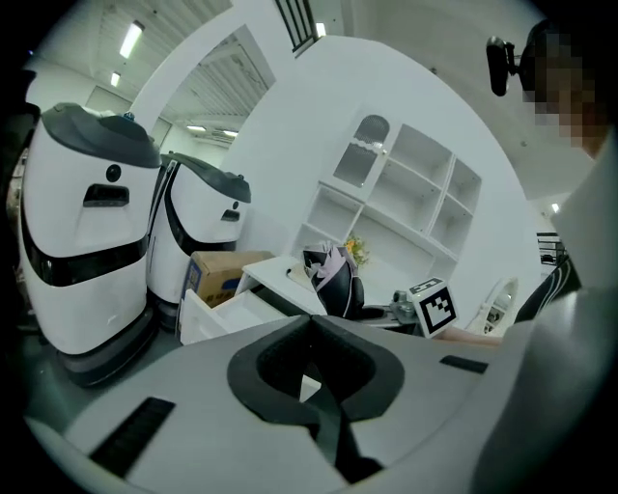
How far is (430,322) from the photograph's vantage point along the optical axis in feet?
0.53

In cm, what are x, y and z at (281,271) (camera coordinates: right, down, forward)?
(-13.9, 12.5, 70.3)

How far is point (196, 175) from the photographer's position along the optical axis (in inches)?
23.10

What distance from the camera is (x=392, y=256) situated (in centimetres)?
100.7

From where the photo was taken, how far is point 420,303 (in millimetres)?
175

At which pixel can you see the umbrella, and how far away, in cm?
[333,282], 22.8 cm

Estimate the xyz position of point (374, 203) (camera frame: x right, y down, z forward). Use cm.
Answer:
(47.8, -32.2, 100.8)

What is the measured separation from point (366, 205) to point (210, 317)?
88.3 cm

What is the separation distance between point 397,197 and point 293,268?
36.36 inches

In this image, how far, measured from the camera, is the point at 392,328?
182mm

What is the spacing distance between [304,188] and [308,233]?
0.36m

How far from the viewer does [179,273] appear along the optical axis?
65.1 cm

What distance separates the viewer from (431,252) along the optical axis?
893mm

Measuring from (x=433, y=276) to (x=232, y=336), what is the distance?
1.27 meters

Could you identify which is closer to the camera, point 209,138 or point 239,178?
point 239,178

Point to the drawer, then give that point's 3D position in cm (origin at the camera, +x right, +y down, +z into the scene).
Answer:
(206, 315), at (-24.8, 16.5, 28.7)

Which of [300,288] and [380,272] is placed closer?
[300,288]

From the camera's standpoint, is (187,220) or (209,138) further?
(209,138)

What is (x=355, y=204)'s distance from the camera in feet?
2.76
